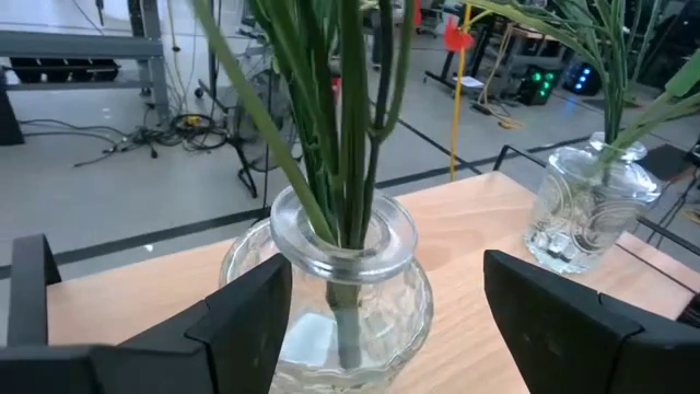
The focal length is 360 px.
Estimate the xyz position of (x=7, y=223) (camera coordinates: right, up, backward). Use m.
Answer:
(-1.355, -0.090, -1.374)

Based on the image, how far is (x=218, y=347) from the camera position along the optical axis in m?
0.06

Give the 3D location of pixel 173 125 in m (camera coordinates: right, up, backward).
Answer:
(-1.091, 0.458, -2.139)

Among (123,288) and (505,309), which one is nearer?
(505,309)

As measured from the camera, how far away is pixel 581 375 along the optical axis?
67mm

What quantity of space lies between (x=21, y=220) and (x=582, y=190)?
1886 millimetres

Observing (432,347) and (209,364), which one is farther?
(432,347)

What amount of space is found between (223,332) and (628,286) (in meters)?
0.29

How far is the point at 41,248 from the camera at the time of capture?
0.19 metres

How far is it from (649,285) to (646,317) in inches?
10.13

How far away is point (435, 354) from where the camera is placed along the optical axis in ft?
0.59

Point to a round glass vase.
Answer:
[334,296]

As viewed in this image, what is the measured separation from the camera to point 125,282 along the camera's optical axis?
0.18 meters

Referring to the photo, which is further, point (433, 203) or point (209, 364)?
point (433, 203)

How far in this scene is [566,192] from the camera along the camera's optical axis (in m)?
0.24

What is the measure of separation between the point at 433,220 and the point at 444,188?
53 mm

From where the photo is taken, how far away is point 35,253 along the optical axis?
7.22 inches

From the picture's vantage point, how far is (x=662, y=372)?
5.1cm
